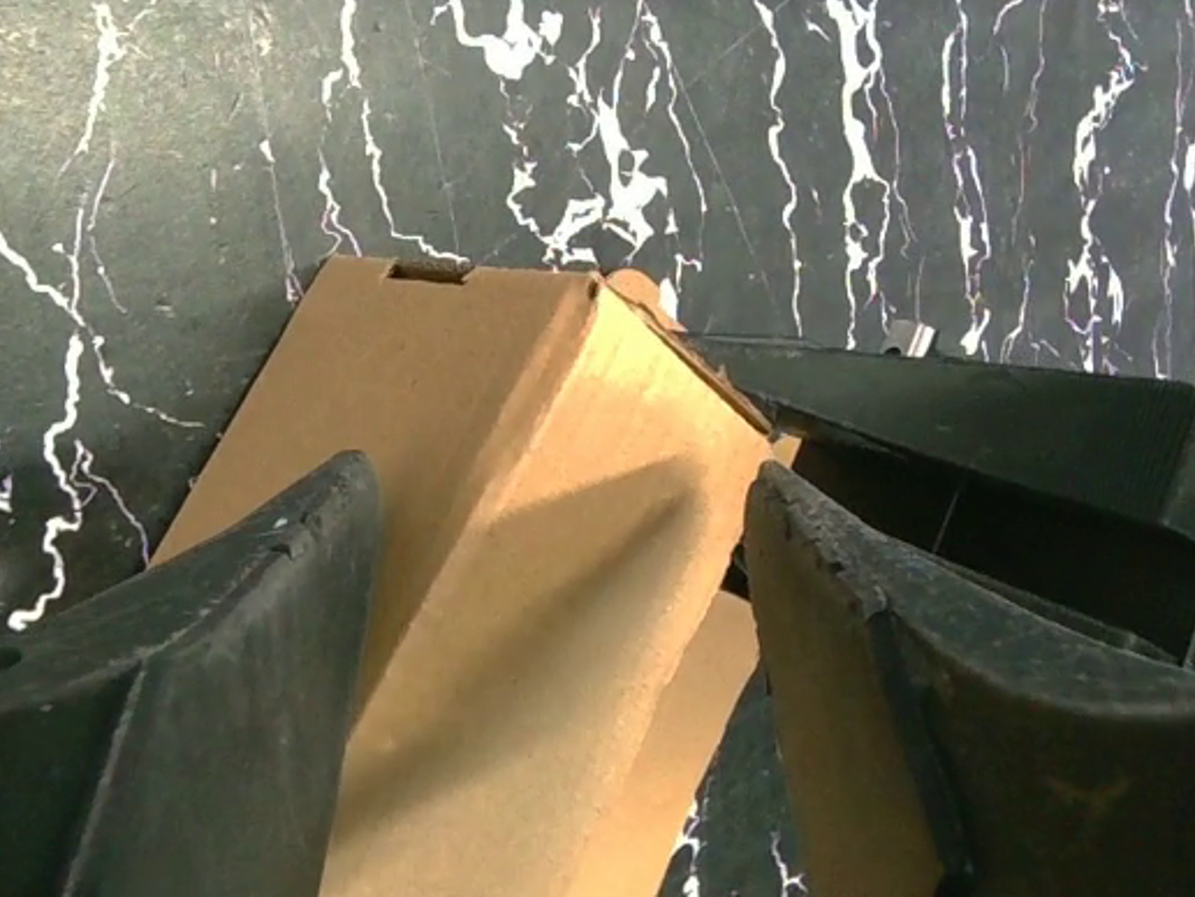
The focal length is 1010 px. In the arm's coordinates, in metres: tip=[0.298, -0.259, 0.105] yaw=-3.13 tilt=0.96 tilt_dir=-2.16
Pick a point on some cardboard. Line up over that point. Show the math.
Cardboard: at (561, 446)
Where the gripper would land: (558, 469)
Offset right in the picture ≈ -0.003 m
Offset up in the picture ≈ 0.004 m
Picture right, in the arm's axes = (cos(yaw), sin(yaw)) = (cos(-3.13), sin(-3.13)) = (-1.000, -0.012)
Picture up, in the arm's axes = (-sin(yaw), cos(yaw)) = (0.012, -1.000)
Move = offset right × picture right + offset up × picture up = -0.003 × (-1.000, -0.012) + 0.004 × (0.012, -1.000) = (0.003, -0.004) m
Target = tip + move = (0.298, -0.259) + (0.003, -0.004) = (0.301, -0.263) m
Distance to move = √(0.003² + (-0.004)²) = 0.005 m
Lined up before moving (within 0.02 m)? 0.005 < 0.02, so yes
